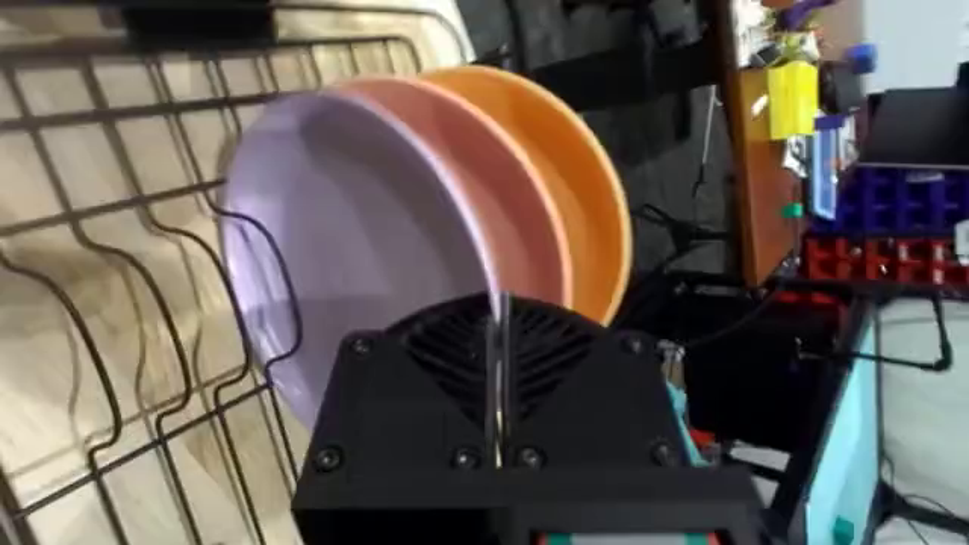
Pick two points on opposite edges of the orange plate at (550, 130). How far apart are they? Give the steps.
Real size ≈ 12.8 cm
Edges: (482, 67), (625, 284)
Size in the image = √((625 − 482)² + (284 − 67)²) = 260 px
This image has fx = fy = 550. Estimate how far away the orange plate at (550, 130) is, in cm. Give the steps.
Distance = focal length × real size / size in the image = 550 × 12.8 / 260 = 27.1 cm
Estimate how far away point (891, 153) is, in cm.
185.7
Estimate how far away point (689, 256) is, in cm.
290.6
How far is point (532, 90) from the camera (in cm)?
26.7
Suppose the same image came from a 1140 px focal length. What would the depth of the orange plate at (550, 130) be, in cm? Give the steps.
Distance = focal length × real size / size in the image = 1140 × 12.8 / 260 = 56.1 cm
